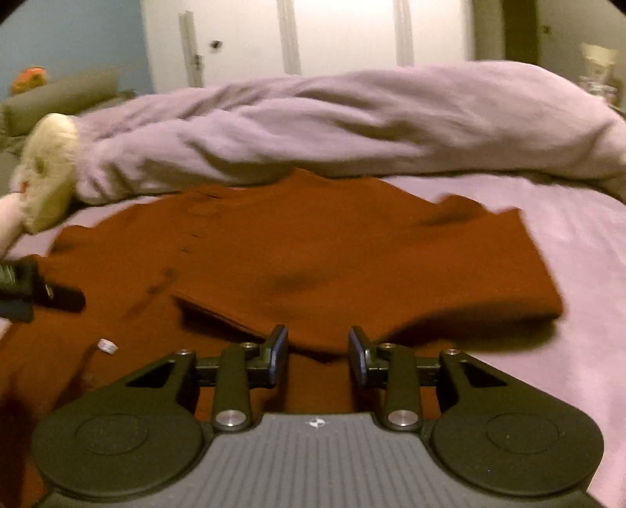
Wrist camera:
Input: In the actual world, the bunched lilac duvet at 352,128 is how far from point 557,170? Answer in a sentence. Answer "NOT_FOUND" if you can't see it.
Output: The actual distance between the bunched lilac duvet at 352,128 and point 557,170 is close to 36.5 cm.
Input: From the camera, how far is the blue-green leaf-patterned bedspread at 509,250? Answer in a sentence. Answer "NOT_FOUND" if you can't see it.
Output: NOT_FOUND
